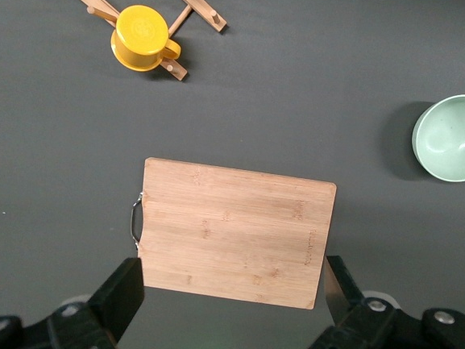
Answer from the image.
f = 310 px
Robot, how far are your fingertips from the wooden board at (233,234)? Answer in inches. Answer in JSON.
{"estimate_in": 15.6}

